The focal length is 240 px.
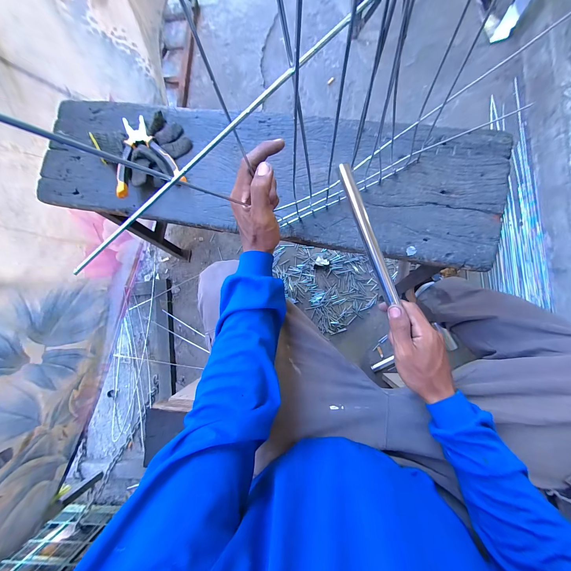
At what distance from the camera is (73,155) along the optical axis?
1.782 ft

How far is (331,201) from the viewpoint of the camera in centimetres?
43.5

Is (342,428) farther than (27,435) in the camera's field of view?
No

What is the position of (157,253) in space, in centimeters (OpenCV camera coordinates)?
(-50.4, -12.6, 94.5)

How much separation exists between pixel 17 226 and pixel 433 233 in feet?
3.36

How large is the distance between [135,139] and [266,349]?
51.0cm

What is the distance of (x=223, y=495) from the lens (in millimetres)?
207

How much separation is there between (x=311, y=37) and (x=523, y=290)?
1154 millimetres

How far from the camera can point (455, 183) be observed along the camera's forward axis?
0.42m

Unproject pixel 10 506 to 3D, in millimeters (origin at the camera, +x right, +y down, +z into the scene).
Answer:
(-700, 562, 611)

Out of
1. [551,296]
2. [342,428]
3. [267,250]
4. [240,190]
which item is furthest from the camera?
[551,296]

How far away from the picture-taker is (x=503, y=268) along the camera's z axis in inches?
30.04

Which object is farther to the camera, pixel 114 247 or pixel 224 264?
pixel 114 247

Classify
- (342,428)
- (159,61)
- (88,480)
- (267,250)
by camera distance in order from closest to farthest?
(267,250) < (342,428) < (88,480) < (159,61)

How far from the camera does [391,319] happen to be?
332mm

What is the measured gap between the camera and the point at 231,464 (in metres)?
0.23

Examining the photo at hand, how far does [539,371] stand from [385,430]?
0.24 m

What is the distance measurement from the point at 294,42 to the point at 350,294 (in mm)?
979

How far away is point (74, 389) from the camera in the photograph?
0.77 m

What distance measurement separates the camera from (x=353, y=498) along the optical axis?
0.23 metres

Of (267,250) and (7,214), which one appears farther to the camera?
(7,214)

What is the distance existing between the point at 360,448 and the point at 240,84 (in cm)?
121.1

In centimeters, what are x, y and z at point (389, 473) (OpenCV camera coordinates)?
(12.5, 22.6, 28.8)
